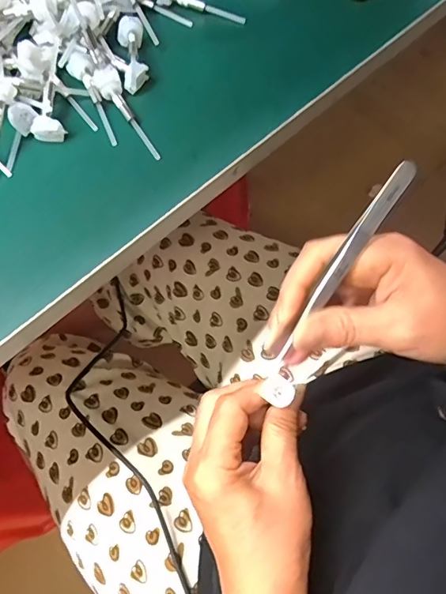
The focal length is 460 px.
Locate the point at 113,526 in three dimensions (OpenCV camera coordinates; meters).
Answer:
(-0.097, 0.203, 0.408)

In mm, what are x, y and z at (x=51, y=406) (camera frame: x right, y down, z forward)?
(-179, 114, 478)

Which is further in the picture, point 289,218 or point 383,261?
point 289,218

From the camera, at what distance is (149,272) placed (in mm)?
563

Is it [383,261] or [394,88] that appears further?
[394,88]

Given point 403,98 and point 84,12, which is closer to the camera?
point 84,12

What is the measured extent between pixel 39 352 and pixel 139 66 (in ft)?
1.176

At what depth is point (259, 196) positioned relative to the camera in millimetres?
1070

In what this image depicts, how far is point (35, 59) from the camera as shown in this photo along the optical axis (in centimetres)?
29.4

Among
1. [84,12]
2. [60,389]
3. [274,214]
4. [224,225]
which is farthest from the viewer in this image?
[274,214]

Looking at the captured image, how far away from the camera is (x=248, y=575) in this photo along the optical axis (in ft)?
0.772

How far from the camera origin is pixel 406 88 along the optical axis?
3.777 feet

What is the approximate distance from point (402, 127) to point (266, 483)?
107.7 centimetres

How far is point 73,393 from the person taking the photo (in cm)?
47.8

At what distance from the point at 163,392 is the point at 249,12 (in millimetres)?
361

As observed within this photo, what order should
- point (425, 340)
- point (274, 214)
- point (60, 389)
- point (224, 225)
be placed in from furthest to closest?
point (274, 214), point (224, 225), point (60, 389), point (425, 340)

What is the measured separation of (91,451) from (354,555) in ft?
0.878

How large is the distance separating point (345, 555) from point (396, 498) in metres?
0.045

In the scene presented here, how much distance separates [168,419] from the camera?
466mm

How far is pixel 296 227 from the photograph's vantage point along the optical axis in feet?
3.597

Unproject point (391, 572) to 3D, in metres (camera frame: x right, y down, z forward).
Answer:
(0.087, 0.143, 0.239)

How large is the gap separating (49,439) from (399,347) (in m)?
0.369

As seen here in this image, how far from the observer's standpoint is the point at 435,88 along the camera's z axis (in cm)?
114.1
